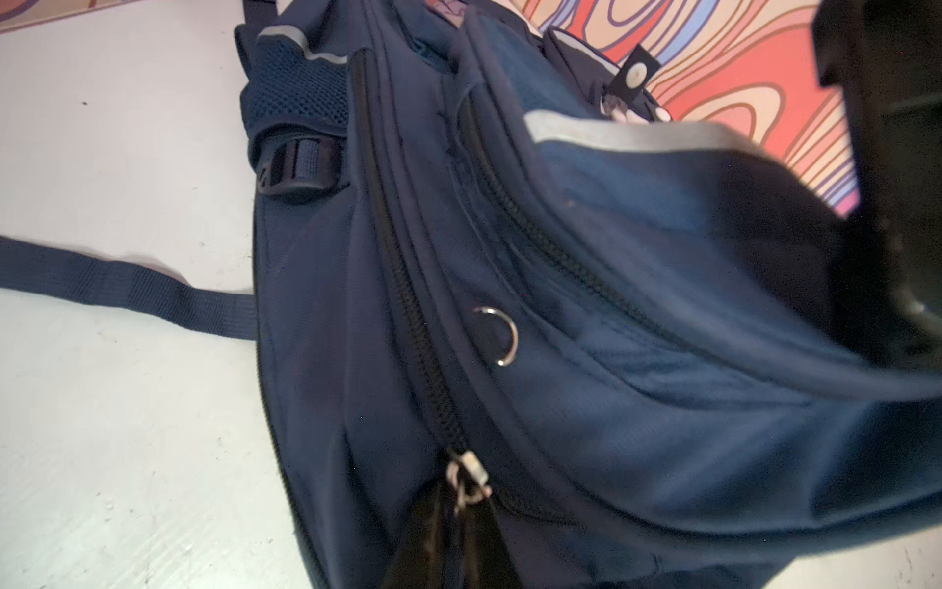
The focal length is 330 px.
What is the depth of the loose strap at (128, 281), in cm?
16.9
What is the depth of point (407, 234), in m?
0.102
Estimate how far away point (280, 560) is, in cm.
16.8
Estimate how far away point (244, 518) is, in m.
0.168
